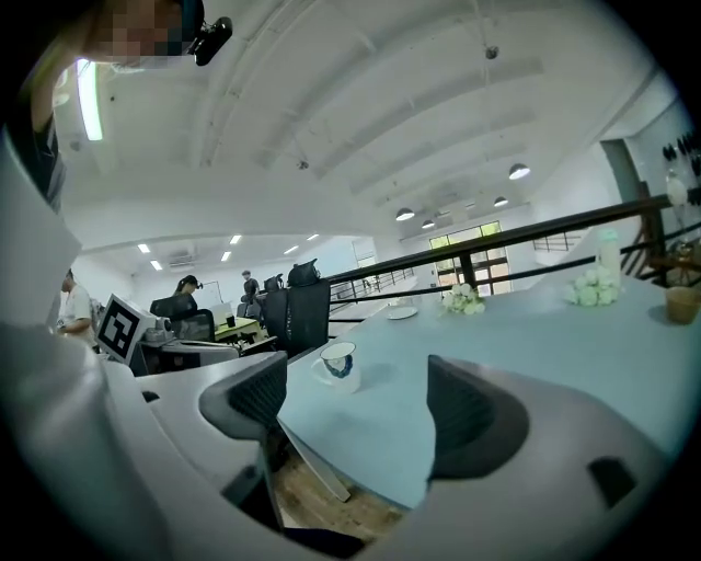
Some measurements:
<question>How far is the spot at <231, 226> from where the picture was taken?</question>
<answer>242.7 cm</answer>
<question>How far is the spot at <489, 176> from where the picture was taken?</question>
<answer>386.3 cm</answer>
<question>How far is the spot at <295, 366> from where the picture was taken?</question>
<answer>46.3 cm</answer>
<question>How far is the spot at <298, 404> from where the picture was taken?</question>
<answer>28.4 cm</answer>
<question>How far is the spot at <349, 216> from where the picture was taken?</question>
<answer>483.9 cm</answer>
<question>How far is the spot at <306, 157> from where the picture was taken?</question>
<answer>298.2 cm</answer>
